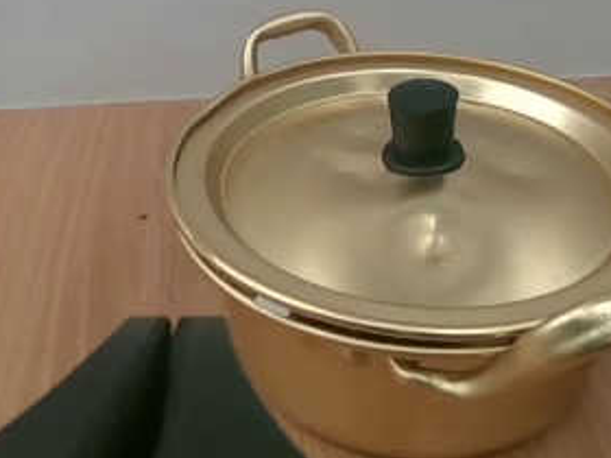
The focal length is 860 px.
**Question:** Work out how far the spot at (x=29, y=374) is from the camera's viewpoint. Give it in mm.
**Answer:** 316

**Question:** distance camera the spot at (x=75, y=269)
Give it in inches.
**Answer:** 14.4

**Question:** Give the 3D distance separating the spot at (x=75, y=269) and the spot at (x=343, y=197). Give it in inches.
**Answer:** 5.7

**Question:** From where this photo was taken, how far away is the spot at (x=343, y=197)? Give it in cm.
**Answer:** 27.6

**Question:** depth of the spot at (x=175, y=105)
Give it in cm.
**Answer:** 48.4

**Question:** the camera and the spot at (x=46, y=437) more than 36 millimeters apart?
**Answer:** yes

